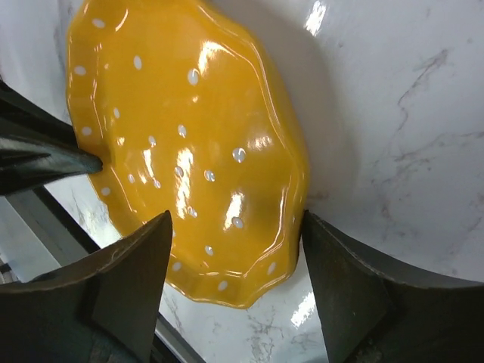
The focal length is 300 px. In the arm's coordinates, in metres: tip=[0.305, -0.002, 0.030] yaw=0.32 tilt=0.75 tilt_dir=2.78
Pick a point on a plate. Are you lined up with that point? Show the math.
Plate: at (177, 97)
Where the gripper would land if it went straight down: (250, 213)
Error right in the picture ≈ -0.048 m
Error up in the picture ≈ 0.057 m
Picture right, in the arm's axes = (cos(yaw), sin(yaw)) = (cos(0.32), sin(0.32)) = (0.949, 0.315)
Picture up, in the arm's axes = (-sin(yaw), cos(yaw)) = (-0.315, 0.949)
Move = error right * picture right + error up * picture up = -0.048 * (0.949, 0.315) + 0.057 * (-0.315, 0.949) = (-0.064, 0.039) m
New position = tip + move = (0.305, -0.002) + (-0.064, 0.039) = (0.241, 0.037) m
Distance to move = sqrt((-0.064)^2 + 0.039^2) = 0.075 m
Lined up (within 0.02 m)? 0.075 >= 0.02, so no
